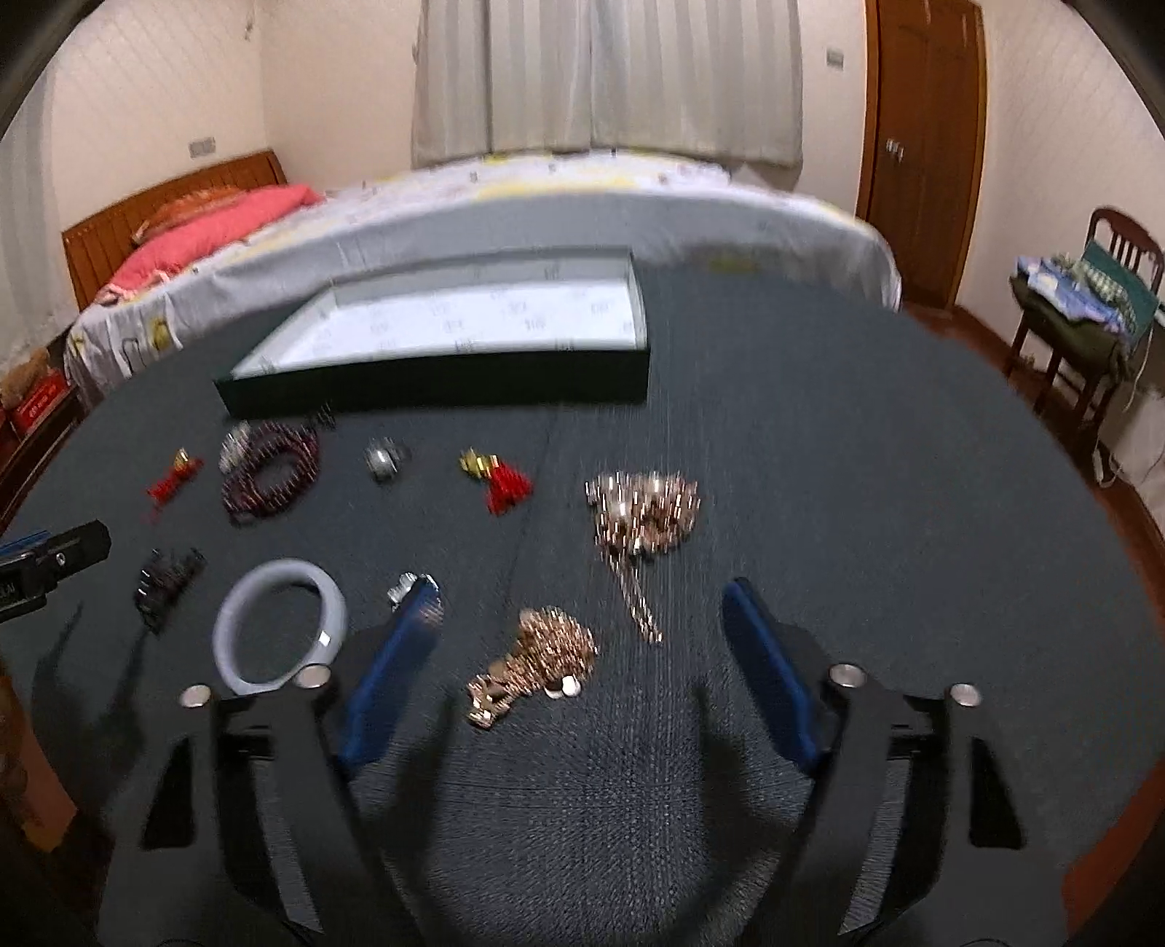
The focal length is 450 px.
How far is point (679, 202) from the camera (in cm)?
51.0
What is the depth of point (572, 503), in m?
0.206
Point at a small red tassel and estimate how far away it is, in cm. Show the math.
Position in the image: (511, 488)
Edge pixels: (490, 511), (518, 472)
Size in pixels = √((518 − 490)² + (511 − 472)²) = 48 px
Real size ≈ 2.2 cm
Distance from the camera = focal length × real size / size in pixels = 450 × 2.2 / 48 = 20.6 cm
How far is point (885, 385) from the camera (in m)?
0.284
